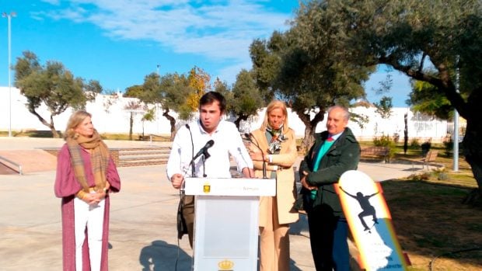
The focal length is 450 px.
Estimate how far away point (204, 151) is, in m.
3.494
